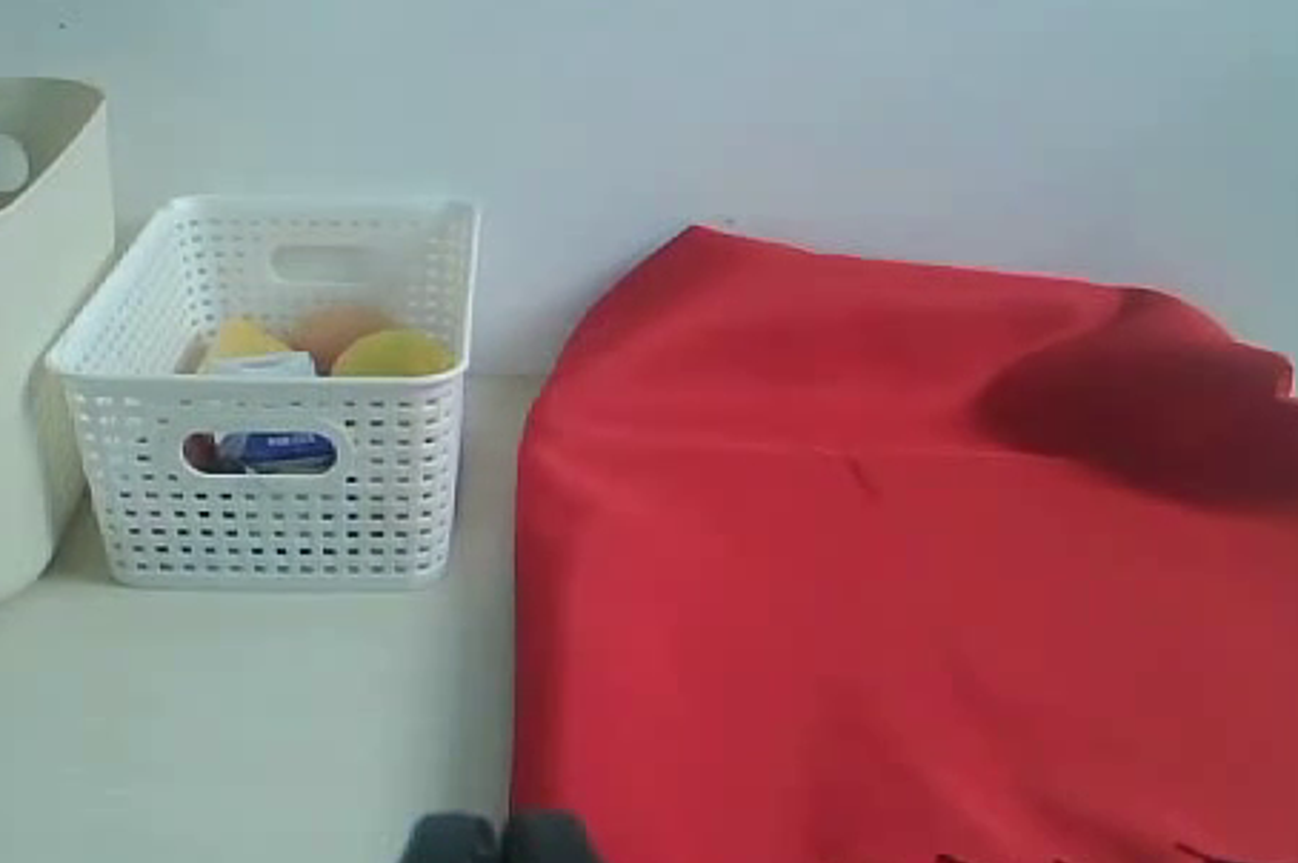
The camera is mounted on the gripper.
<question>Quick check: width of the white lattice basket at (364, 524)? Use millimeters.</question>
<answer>134 mm.</answer>
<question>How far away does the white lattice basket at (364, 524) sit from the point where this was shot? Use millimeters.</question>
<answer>509 mm.</answer>
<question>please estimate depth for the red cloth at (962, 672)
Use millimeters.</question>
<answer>455 mm.</answer>
